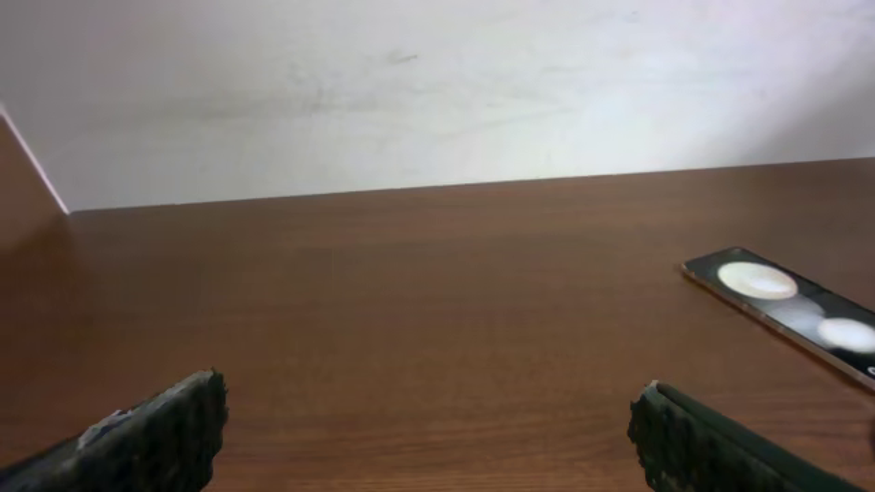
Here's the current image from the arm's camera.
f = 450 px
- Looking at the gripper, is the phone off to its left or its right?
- Looks like right.
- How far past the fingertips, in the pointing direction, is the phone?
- Roughly 0.20 meters.
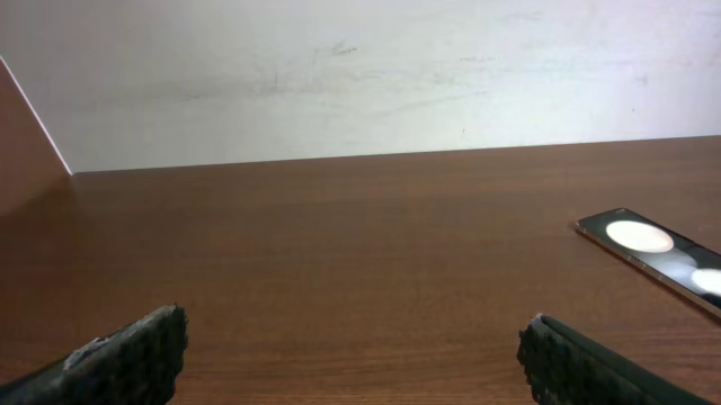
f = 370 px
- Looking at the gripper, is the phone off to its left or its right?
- Looks like right.
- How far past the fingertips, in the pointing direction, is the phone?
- Roughly 0.22 meters.
